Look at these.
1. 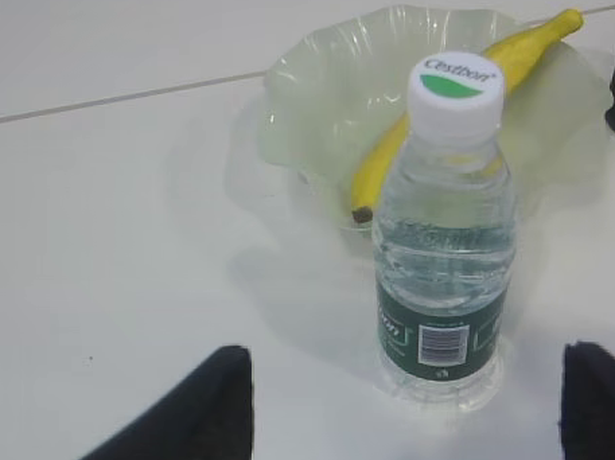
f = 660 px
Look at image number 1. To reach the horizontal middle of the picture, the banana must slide left.
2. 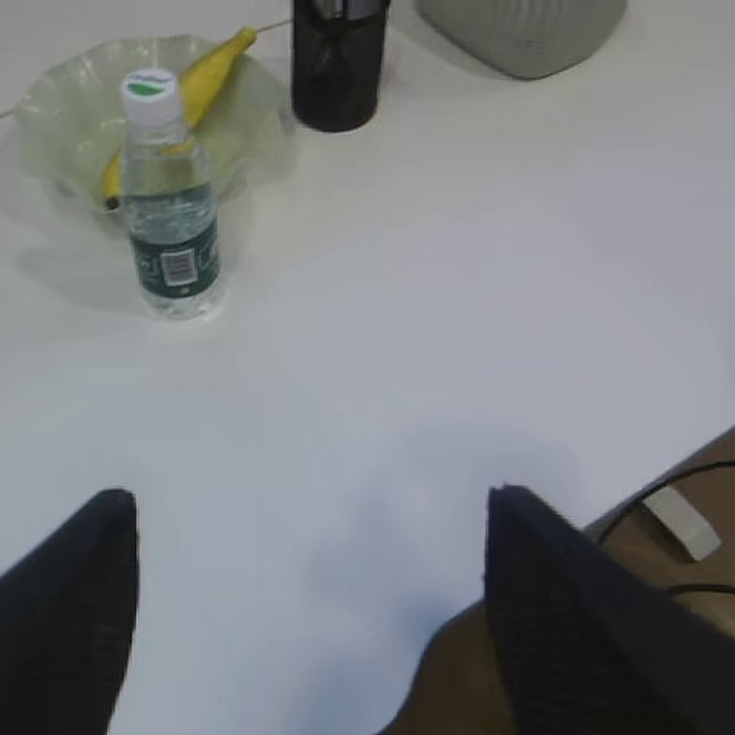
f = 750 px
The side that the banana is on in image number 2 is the left.
